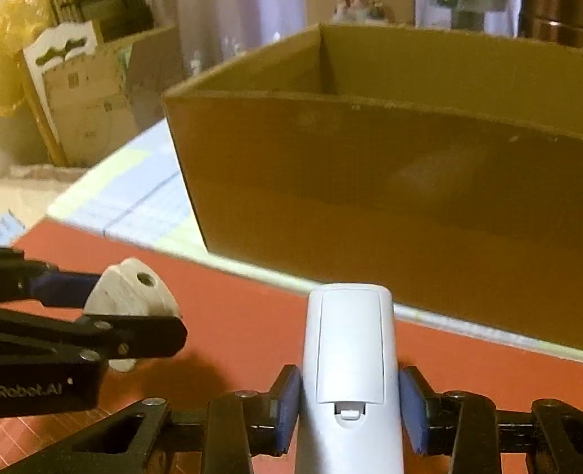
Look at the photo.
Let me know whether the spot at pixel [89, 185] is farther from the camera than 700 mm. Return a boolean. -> false
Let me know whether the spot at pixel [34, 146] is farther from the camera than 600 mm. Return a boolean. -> true
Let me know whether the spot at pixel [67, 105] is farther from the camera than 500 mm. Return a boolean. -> true
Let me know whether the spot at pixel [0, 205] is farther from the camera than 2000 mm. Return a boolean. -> false
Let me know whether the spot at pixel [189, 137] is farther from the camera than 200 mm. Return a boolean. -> true
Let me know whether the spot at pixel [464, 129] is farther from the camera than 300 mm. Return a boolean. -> false
